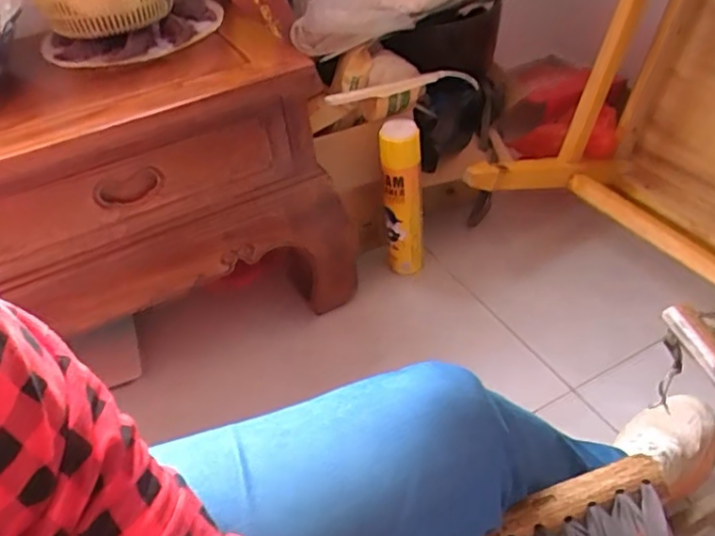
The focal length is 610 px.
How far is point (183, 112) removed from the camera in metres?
0.761

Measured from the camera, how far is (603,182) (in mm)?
1142

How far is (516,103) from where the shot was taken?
1.135 m

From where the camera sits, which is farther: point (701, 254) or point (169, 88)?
point (701, 254)

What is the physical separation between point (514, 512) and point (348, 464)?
6.55 inches

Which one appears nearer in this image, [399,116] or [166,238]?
[166,238]

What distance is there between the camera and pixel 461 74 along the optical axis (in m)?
1.085

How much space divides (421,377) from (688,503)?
20.55 inches

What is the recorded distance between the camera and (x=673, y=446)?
0.722m

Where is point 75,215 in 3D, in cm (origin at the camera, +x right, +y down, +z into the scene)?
(-36.5, -6.8, 79.4)

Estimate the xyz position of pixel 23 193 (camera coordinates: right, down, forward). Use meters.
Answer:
(-0.410, -0.092, 0.752)

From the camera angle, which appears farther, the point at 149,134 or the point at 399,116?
the point at 399,116

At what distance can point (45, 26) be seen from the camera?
3.054ft

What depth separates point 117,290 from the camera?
0.861 metres

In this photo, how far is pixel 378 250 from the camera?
1183 mm

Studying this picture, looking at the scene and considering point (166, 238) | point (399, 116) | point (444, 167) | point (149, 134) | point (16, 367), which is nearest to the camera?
point (16, 367)

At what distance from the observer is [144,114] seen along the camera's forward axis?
2.485ft

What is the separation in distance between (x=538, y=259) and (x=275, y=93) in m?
0.580

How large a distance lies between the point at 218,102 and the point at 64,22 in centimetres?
31.3

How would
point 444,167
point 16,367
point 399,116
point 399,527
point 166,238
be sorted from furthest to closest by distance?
point 444,167, point 399,116, point 166,238, point 399,527, point 16,367

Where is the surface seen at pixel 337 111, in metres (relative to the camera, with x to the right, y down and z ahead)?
(-0.033, -0.258, 1.012)

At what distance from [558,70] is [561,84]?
3.7cm

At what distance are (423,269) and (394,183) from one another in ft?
0.776
